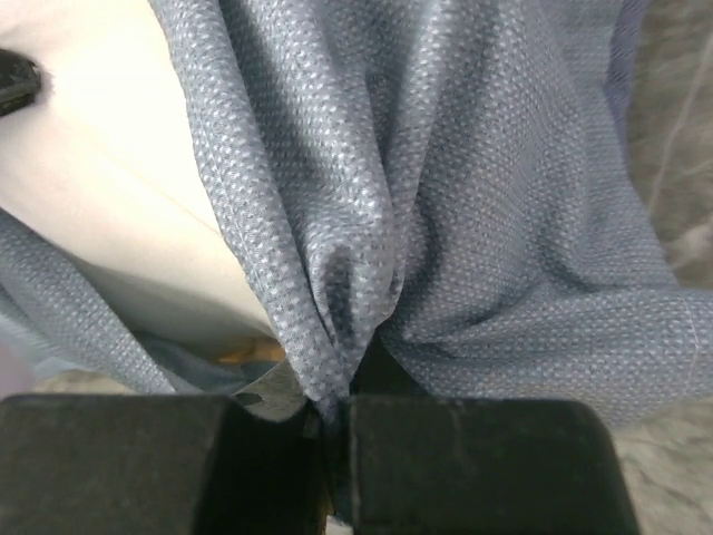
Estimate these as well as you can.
From the camera's viewpoint, the closer of pixel (397, 473) and pixel (94, 96) is pixel (397, 473).
In the depth comparison of the pillowcase @ (446, 201) and pixel (26, 151), the closer one is the pillowcase @ (446, 201).
Looking through the camera, pixel (692, 464) is about 9in away.
Of pixel (225, 86) and pixel (56, 315), the one nearer the lens is pixel (225, 86).
The depth of pixel (504, 259) is 6in.
